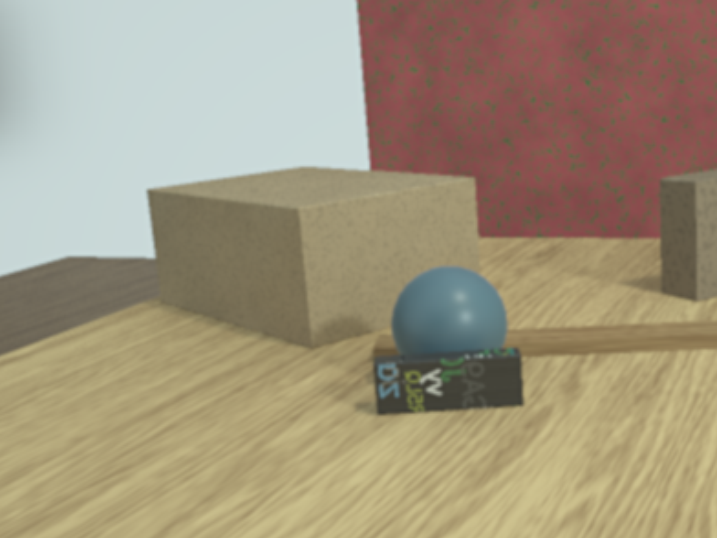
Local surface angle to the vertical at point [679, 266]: 0°
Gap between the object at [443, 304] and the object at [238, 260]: 78 millimeters
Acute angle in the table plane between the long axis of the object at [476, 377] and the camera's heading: 85°
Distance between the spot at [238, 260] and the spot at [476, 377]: 223 millimeters
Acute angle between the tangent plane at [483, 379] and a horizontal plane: 90°
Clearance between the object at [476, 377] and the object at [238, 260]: 115 millimeters
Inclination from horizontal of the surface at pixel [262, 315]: 90°
